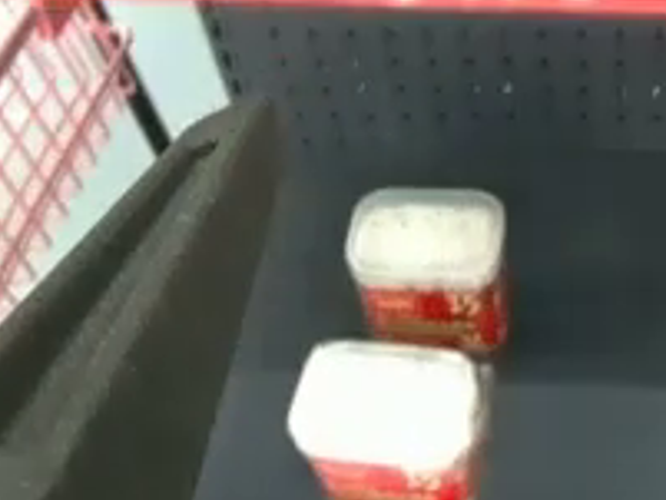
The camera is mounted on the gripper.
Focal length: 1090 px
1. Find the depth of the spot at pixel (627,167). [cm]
Roughly 70.3 cm.
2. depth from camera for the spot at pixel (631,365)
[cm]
Close to 61.8 cm.
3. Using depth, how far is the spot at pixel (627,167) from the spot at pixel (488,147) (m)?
Roughly 0.101 m.
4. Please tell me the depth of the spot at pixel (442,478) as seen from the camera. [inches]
It's 21.6 in away.
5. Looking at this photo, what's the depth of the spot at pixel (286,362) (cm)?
Its depth is about 67.2 cm.
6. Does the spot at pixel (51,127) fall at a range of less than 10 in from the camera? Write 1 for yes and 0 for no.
0
